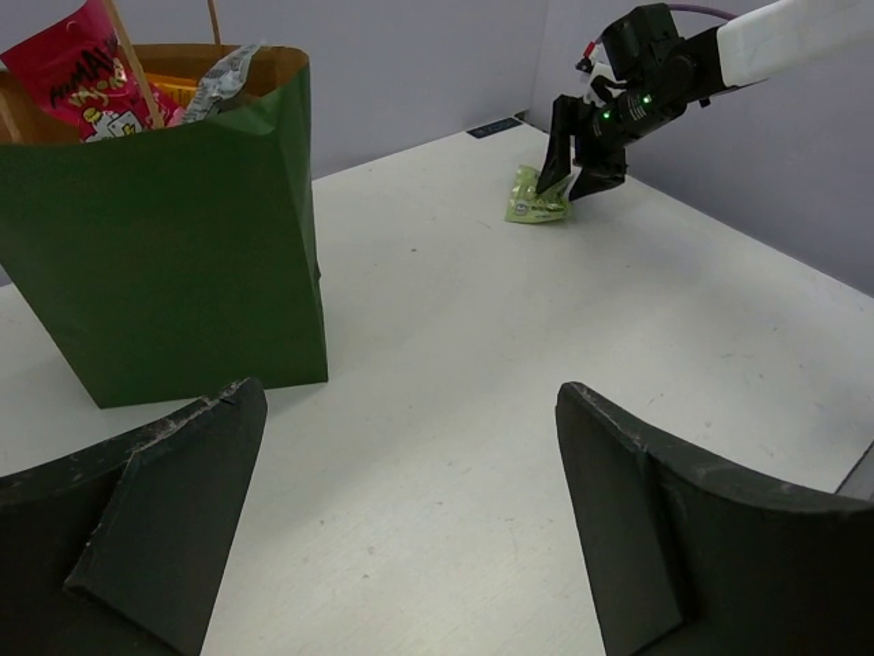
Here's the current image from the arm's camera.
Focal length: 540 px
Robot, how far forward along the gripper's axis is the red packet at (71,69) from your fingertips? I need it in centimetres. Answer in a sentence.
Depth-wise, along the approach, the red packet at (71,69) lies in front of the fingers by 24.8 cm.

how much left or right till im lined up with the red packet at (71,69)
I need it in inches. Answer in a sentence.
Compared with the fingertips, the red packet at (71,69) sits off to the side by 8.4 in left.

